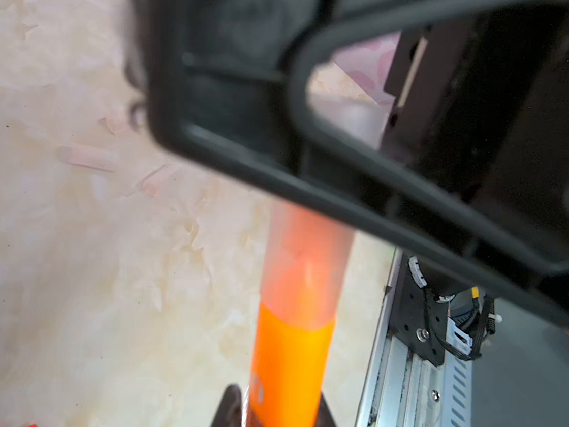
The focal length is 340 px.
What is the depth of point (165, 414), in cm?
22.7
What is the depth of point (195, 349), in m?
0.256
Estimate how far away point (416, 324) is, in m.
0.370
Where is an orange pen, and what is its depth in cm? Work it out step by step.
Position in the image: (290, 391)
Edges: (253, 356), (324, 368)
Size in the image = √((324 − 253)² + (368 − 356)²) = 72 px
True size ≈ 1.4 cm
Distance = focal length × true size / size in the image = 340 × 1.4 / 72 = 6.6 cm
